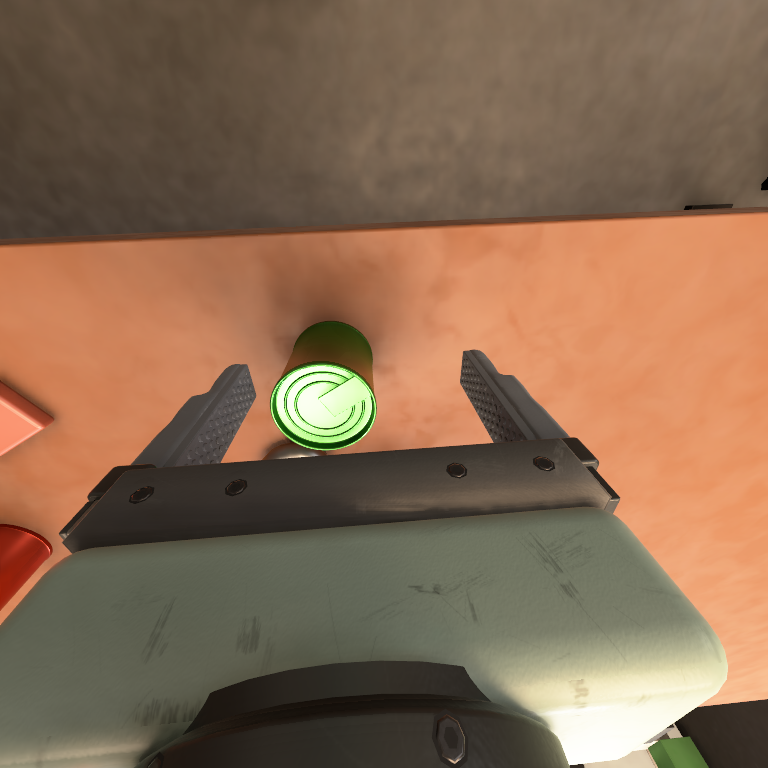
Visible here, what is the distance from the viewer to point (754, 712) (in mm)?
2119

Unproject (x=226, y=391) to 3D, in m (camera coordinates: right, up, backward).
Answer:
(-0.068, -0.003, -0.132)

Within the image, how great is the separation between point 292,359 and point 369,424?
2.09 inches

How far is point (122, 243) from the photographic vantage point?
0.544 feet

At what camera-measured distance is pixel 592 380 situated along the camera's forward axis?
0.23 metres

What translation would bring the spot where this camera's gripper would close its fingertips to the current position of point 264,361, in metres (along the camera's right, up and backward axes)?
(-0.067, 0.010, -0.043)

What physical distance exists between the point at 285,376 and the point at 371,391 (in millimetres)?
41

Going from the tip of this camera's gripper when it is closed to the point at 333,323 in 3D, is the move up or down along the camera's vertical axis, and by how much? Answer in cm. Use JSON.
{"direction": "up", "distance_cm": 3.2}

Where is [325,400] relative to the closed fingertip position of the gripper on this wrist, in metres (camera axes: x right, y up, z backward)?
(-0.016, -0.014, 0.009)

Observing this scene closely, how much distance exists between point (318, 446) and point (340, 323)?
77 millimetres

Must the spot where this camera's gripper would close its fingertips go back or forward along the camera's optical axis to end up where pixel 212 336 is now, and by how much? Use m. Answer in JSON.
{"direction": "forward", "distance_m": 0.032}

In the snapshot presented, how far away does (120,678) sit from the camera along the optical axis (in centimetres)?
4.1

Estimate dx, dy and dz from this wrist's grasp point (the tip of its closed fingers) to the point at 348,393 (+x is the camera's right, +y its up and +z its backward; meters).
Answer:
(-0.004, -0.010, 0.010)

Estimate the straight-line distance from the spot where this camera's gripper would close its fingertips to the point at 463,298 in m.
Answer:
0.09

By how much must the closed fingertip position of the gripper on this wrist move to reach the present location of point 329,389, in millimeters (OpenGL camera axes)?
(-14, -8, 10)

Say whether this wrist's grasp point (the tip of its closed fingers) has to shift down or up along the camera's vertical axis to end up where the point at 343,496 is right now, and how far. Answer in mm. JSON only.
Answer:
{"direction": "down", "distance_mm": 30}

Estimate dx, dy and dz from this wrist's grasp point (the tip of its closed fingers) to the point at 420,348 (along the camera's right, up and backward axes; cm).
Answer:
(3.9, 1.9, -4.6)

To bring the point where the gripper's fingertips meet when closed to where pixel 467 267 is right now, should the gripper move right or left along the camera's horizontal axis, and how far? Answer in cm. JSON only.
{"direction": "right", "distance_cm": 6.4}

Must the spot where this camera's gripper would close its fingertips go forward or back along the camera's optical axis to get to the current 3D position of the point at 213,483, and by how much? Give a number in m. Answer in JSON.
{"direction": "back", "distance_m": 0.093}

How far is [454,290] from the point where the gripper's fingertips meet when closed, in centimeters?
8.3
